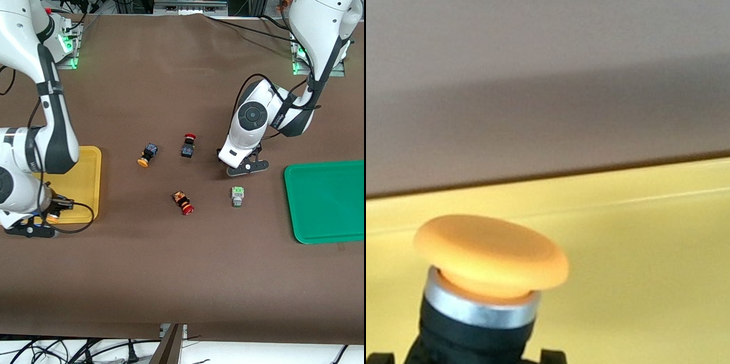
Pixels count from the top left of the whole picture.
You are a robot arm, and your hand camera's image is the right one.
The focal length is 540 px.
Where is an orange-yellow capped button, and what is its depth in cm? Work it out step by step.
Pixel: (488, 256)
Opposite edges: (416, 247), (567, 270)
Size in the image = sqrt((567 - 416)**2 + (270 - 247)**2) = 153 px
Real size ~ 3.9 cm
Depth = focal length * real size / size in the image = 540 * 3.9 / 153 = 13.8 cm
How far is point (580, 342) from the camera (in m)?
0.270
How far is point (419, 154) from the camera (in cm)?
24.2
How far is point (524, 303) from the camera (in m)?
0.130
